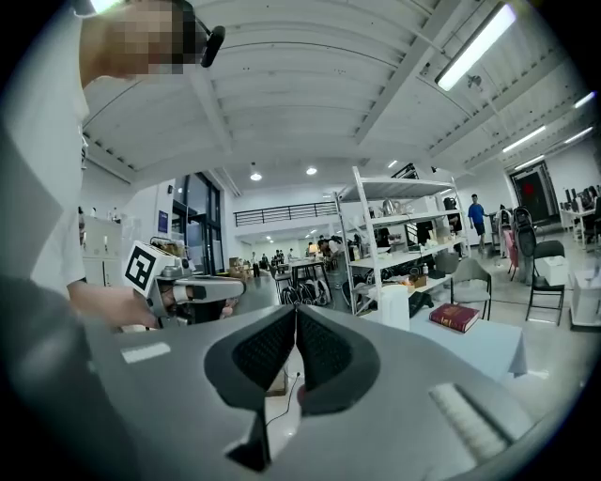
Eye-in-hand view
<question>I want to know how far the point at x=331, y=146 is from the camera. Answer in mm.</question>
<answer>1863 millimetres.</answer>
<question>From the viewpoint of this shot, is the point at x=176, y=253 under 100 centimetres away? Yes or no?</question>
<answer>No.</answer>
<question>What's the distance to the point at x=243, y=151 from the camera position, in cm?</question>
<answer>172.8 centimetres.</answer>
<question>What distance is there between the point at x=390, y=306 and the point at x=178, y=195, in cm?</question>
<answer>510.9 centimetres.</answer>
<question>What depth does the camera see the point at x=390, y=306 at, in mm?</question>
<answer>524 millimetres.</answer>
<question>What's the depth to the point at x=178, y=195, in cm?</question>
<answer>342.5 centimetres.</answer>
